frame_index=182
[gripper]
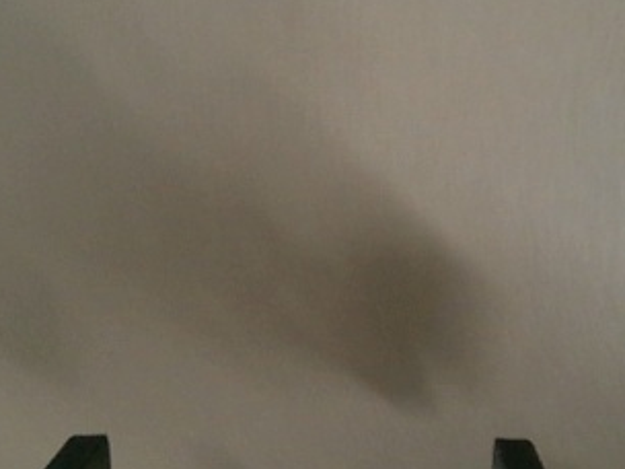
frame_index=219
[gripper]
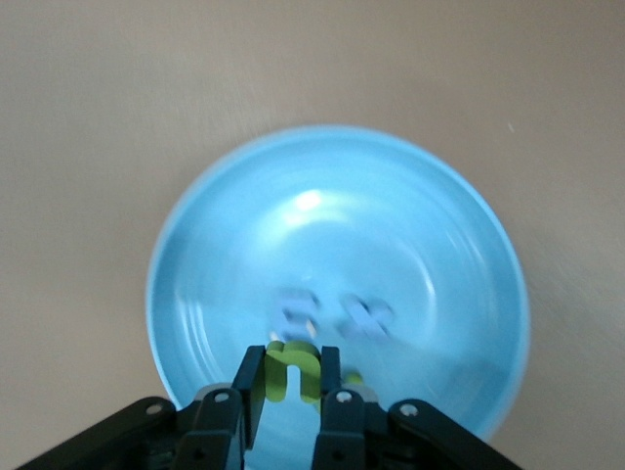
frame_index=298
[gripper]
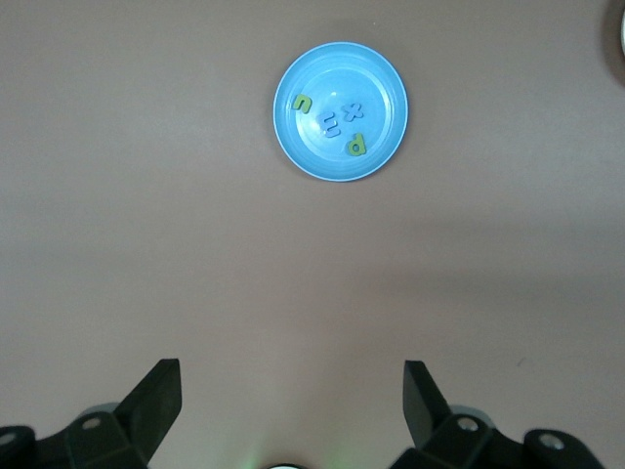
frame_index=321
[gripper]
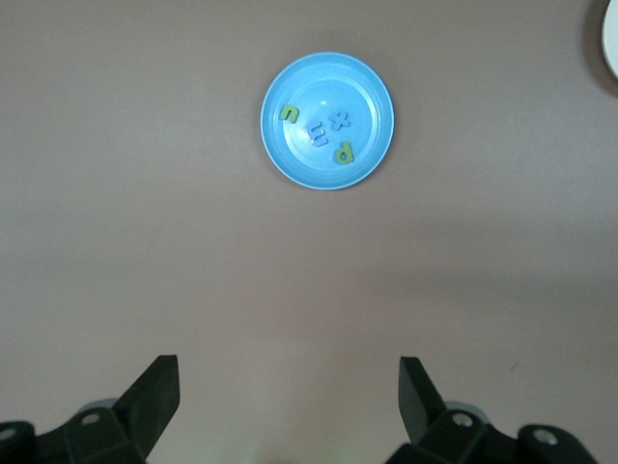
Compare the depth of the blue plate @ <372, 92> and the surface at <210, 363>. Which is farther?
surface at <210, 363>
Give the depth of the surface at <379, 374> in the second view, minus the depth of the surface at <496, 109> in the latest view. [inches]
-13.6
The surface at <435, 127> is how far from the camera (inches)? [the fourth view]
22.6
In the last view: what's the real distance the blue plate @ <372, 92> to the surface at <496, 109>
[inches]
7.6
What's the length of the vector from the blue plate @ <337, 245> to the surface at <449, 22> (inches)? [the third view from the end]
5.3
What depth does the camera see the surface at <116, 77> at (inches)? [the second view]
8.7
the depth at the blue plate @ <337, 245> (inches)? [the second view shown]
8.3
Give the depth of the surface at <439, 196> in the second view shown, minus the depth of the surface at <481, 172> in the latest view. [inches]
-15.2
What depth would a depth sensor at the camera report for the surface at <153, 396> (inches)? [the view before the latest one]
5.0
